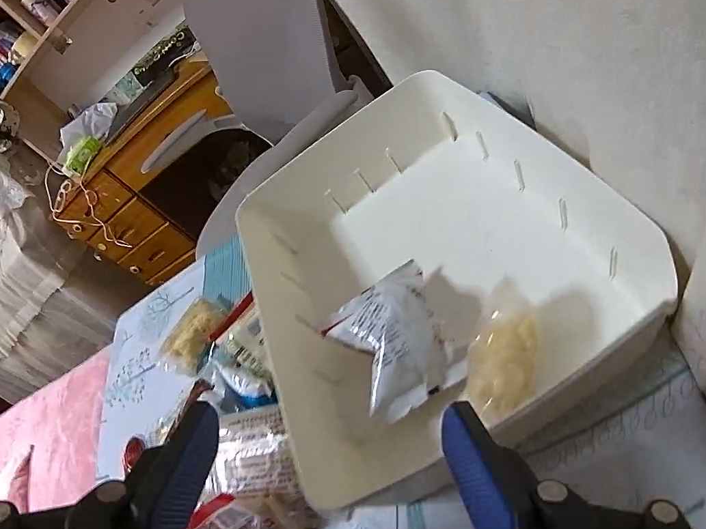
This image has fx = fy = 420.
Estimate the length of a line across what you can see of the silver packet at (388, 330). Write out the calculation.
Actual size ≈ 9.0 cm
Opposite edges: (365, 291), (428, 397)
Size in pixels = √((428 - 365)² + (397 - 291)²) = 123 px
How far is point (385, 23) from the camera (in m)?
0.371
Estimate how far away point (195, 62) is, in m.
1.062
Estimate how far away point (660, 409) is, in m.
0.200
